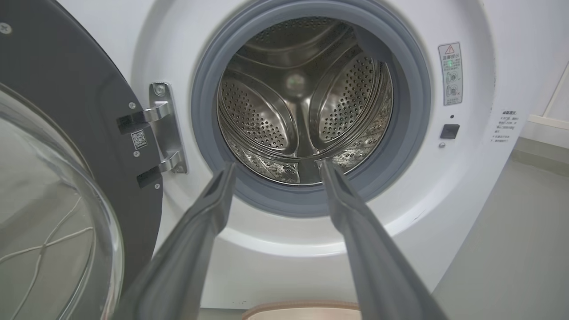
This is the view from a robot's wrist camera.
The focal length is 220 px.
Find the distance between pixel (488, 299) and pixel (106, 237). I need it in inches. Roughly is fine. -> 33in
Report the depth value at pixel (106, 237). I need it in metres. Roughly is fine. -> 0.18m
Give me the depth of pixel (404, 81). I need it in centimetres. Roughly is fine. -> 30cm
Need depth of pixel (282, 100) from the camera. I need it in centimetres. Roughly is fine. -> 68cm
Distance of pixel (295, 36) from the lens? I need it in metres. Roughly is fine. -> 0.59m
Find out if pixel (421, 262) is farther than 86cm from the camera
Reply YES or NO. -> NO
